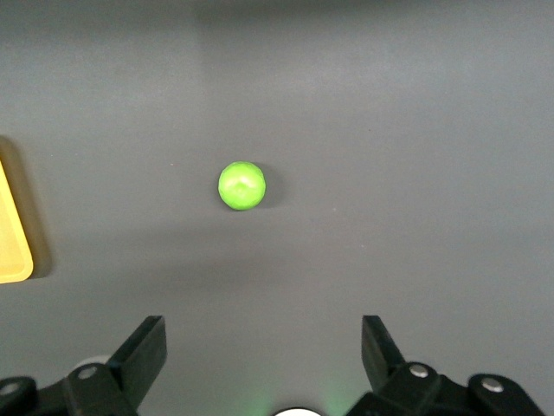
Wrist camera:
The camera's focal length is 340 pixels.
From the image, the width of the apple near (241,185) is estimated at 75mm.
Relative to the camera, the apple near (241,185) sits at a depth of 515mm.
